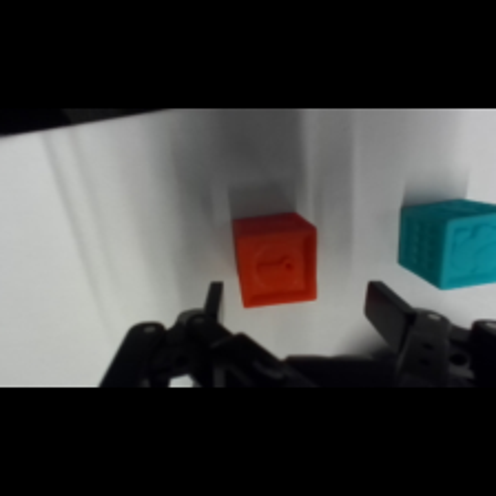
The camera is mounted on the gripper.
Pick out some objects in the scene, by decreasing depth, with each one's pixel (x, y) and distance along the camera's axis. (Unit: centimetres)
teal cube block: [452, 244], 19.5 cm
red cube block: [275, 255], 19.0 cm

